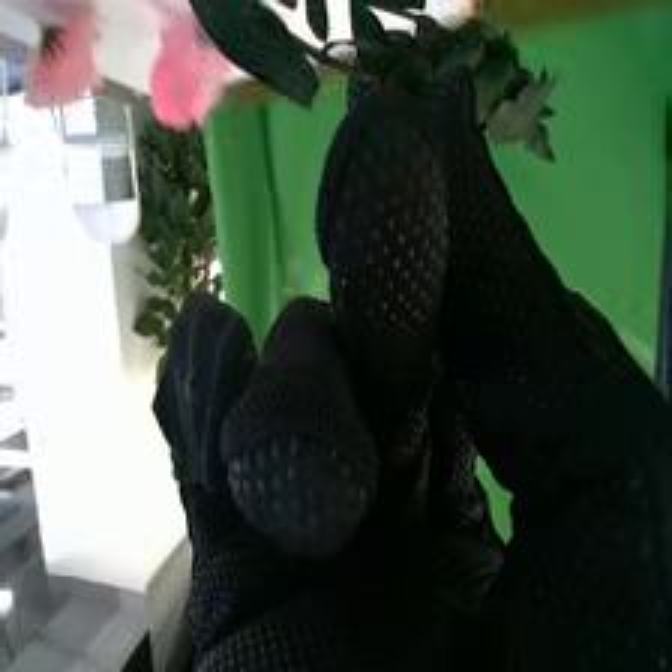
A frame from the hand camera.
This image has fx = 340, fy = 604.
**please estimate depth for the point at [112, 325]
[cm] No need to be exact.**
255 centimeters

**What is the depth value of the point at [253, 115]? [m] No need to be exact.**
1.31 meters

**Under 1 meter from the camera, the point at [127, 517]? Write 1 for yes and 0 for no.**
0

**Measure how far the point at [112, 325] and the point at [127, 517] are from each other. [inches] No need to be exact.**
35 inches

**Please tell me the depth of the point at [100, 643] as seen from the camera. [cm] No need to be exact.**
257 centimeters

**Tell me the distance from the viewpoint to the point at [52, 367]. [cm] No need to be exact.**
265 centimeters

